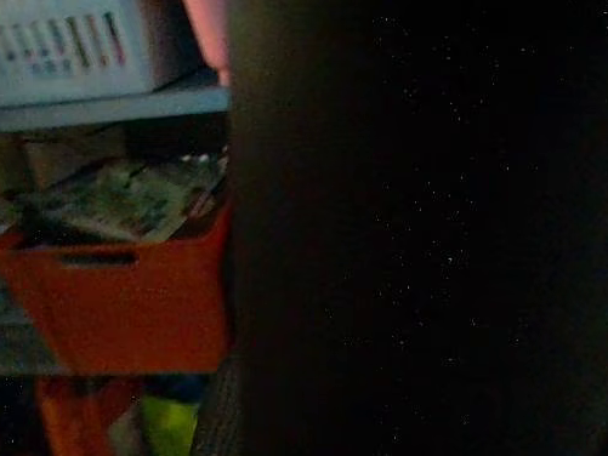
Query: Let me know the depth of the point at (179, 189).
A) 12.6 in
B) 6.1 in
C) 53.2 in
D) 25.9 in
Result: D
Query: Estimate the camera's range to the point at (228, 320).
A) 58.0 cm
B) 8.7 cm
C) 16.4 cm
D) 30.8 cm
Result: A
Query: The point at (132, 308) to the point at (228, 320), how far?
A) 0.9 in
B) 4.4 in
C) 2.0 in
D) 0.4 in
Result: B
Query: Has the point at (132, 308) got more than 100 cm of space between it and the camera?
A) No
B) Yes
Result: A
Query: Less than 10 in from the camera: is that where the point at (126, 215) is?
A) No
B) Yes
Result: A
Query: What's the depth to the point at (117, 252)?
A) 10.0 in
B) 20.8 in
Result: B
